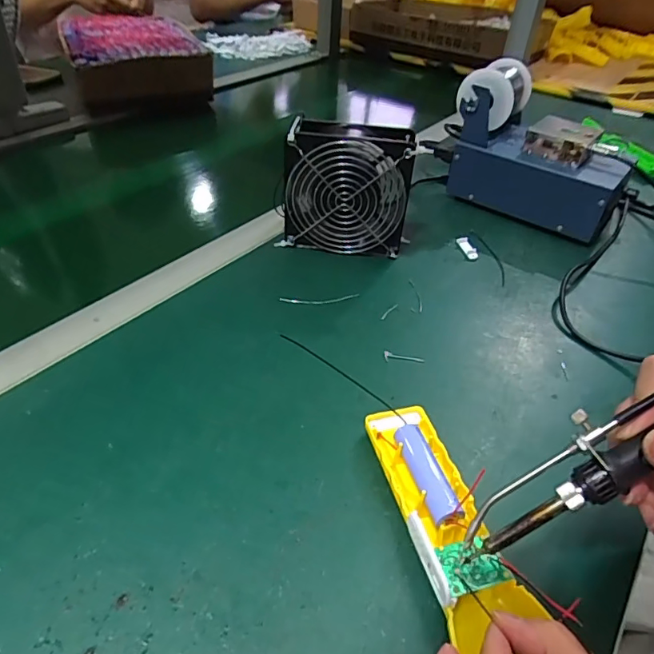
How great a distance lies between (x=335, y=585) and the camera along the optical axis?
26.9cm

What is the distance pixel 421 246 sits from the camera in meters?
0.528

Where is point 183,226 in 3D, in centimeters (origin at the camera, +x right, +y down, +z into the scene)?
(-29.5, -20.6, 100.2)

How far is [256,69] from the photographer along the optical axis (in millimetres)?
1041

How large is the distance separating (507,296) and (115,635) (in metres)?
0.402

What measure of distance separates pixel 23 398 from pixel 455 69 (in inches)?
39.94

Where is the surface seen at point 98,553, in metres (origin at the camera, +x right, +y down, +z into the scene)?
(-0.129, 0.128, 0.275)

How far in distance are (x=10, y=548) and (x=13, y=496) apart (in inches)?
1.32

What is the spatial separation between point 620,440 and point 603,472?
20 millimetres

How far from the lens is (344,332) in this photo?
16.59 inches

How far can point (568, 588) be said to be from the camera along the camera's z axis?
0.283 metres

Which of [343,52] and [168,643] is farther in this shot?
[343,52]

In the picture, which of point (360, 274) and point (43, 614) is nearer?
point (43, 614)

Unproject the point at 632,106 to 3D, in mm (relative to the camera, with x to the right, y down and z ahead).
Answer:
(532, -383, 847)

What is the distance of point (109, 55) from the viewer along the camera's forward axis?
2.456 ft

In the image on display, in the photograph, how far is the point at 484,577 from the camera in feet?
0.819

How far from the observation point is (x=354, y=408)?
0.361 meters

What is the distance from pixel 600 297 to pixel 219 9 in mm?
1637

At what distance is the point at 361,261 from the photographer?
1.660ft

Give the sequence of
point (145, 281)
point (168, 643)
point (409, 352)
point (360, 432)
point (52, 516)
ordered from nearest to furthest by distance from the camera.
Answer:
point (168, 643) → point (52, 516) → point (360, 432) → point (409, 352) → point (145, 281)

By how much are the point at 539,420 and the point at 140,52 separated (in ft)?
2.608

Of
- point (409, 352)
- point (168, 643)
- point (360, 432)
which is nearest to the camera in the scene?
point (168, 643)

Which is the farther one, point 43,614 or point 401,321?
point 401,321
